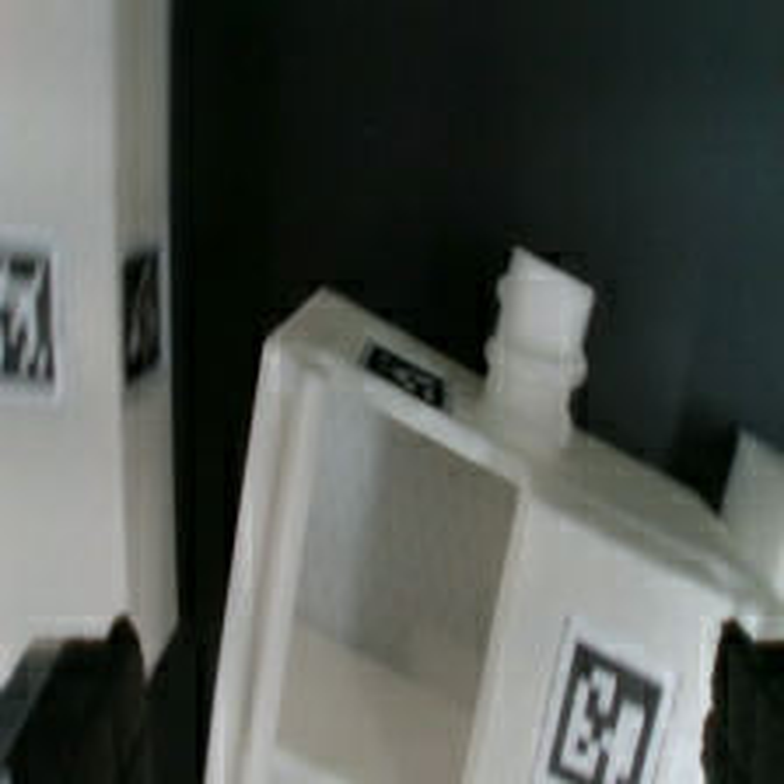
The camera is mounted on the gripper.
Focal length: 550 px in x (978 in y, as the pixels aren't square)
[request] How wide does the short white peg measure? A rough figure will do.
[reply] 2 centimeters.
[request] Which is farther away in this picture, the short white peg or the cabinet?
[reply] The cabinet.
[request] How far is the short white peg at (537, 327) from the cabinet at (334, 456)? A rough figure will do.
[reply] 7 centimeters.
